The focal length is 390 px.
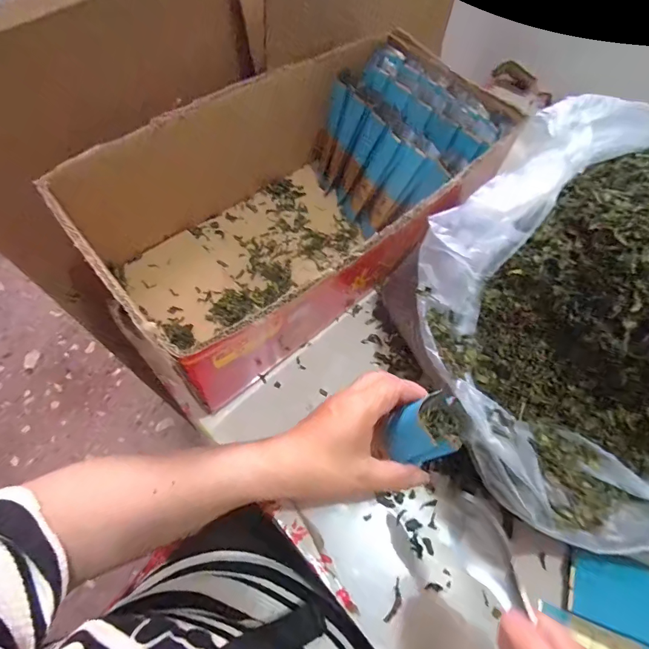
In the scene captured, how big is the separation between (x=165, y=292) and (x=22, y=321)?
1026mm

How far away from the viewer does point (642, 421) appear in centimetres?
30.4

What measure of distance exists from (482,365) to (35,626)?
34.4 centimetres

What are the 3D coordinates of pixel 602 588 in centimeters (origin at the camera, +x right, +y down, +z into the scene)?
(22.7, 21.7, 31.7)

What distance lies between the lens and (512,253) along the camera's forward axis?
31.8 cm

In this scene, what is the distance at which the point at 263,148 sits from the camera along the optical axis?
511 mm

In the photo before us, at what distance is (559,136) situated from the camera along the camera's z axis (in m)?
0.310

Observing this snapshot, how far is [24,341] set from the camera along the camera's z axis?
1.137 m

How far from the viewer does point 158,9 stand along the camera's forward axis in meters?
0.379

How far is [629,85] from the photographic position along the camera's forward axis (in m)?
0.822

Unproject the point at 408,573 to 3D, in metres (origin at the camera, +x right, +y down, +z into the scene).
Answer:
(0.072, 0.212, 0.330)

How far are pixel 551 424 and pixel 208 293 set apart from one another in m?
0.362

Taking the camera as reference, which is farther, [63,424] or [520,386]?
[63,424]

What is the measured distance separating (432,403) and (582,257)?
16.1cm

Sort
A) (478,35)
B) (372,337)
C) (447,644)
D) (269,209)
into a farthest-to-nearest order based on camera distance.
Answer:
(478,35) > (269,209) > (372,337) > (447,644)

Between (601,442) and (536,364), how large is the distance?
3.03 inches

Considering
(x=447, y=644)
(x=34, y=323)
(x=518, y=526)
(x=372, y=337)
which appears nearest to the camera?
(x=447, y=644)

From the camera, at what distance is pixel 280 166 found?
0.543m

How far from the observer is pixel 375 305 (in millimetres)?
468

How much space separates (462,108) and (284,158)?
235 millimetres

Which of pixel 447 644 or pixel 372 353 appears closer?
pixel 447 644

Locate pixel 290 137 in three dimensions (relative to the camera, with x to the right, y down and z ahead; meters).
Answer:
(-0.046, -0.254, 0.525)

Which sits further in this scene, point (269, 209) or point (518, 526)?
point (269, 209)
